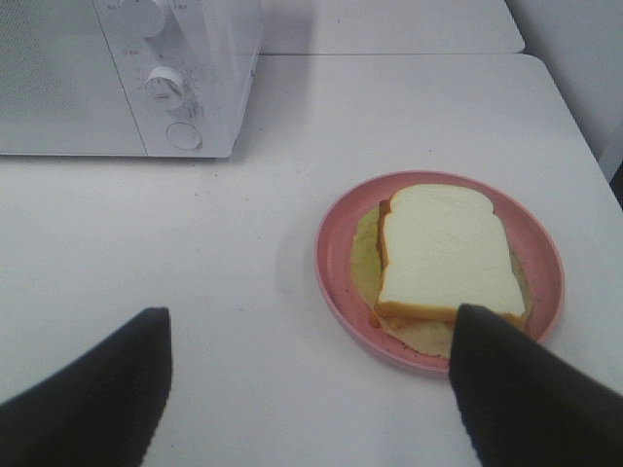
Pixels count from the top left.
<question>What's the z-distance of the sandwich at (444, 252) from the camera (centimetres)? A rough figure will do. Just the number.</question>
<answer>40</answer>
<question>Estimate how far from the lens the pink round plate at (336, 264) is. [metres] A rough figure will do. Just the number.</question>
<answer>0.44</answer>
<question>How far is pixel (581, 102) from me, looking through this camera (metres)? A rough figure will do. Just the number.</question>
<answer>0.61</answer>
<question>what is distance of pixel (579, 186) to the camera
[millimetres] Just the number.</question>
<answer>515</answer>
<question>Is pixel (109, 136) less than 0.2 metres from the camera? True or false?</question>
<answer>false</answer>
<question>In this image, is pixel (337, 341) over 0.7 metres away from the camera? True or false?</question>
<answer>false</answer>
